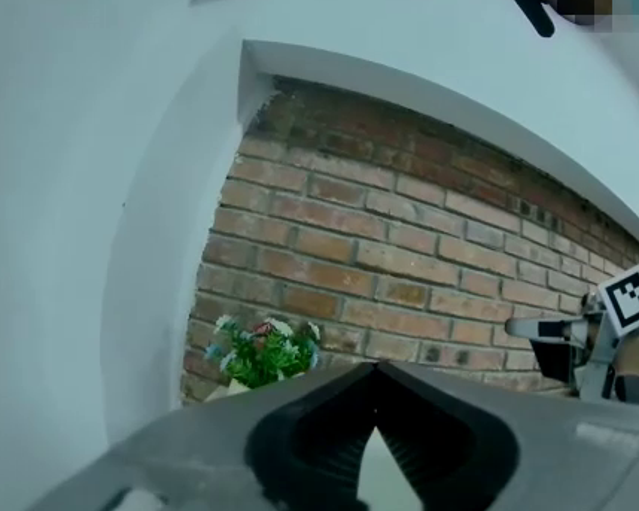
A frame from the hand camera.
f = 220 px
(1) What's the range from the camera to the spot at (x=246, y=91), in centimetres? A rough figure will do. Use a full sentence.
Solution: The estimated depth of the spot at (x=246, y=91) from the camera is 42 centimetres.
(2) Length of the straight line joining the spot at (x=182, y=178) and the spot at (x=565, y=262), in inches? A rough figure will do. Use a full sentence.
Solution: From the spot at (x=182, y=178) to the spot at (x=565, y=262) it is 37 inches.
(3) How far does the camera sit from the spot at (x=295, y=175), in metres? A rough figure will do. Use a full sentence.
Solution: The range from the camera to the spot at (x=295, y=175) is 0.46 metres.
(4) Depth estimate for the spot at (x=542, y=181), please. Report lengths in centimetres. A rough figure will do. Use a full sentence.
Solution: In this image, the depth of the spot at (x=542, y=181) is roughly 44 centimetres.
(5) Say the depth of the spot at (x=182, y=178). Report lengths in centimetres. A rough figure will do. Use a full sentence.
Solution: From the viewpoint of this photo, the spot at (x=182, y=178) is 35 centimetres away.
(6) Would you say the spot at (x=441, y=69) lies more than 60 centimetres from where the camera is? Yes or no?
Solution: No.
